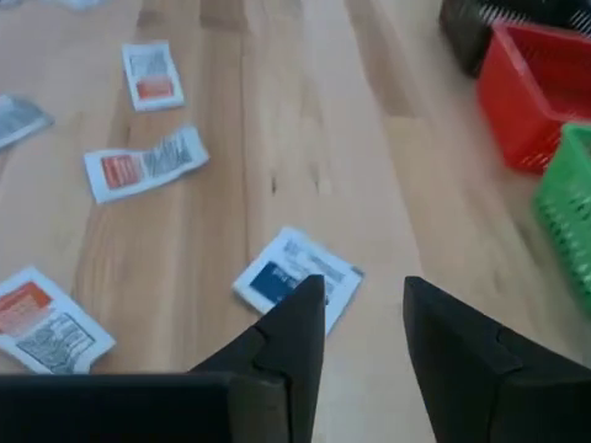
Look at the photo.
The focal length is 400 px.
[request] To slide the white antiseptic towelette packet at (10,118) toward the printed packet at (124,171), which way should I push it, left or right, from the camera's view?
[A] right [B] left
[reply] [A]
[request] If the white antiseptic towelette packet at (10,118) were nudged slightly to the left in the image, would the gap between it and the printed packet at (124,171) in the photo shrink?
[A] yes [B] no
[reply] [B]
